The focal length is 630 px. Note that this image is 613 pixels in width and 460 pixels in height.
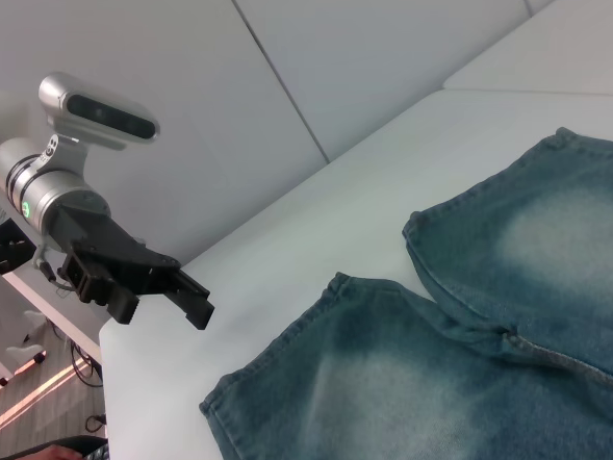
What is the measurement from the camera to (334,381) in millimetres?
480

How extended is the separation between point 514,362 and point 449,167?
333 millimetres

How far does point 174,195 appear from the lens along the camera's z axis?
2.869ft

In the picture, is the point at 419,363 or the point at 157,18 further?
the point at 157,18

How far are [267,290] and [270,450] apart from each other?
0.239 meters

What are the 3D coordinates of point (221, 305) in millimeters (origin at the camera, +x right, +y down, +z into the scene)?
(-96, 85, 708)

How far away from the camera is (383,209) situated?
68.7 centimetres

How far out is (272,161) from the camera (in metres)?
0.905

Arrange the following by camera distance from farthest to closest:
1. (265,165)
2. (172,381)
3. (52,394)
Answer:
(52,394), (265,165), (172,381)

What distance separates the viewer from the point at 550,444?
33.4cm

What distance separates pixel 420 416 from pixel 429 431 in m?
0.014

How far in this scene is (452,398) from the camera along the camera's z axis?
15.78 inches

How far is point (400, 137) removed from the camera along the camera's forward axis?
84.7 centimetres

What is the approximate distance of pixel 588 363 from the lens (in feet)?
1.128

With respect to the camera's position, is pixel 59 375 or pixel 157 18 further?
pixel 59 375

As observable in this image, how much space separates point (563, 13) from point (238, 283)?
1.995 feet

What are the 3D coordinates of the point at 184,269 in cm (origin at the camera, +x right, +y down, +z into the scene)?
(-16.8, 5.4, 87.2)

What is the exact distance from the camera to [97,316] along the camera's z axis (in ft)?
3.003

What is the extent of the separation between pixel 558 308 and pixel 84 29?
636mm

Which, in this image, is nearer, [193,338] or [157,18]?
[193,338]

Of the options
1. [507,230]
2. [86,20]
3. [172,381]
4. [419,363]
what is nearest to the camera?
[419,363]

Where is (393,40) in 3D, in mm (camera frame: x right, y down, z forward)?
(126, -273, 909)

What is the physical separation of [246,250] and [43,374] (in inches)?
96.42
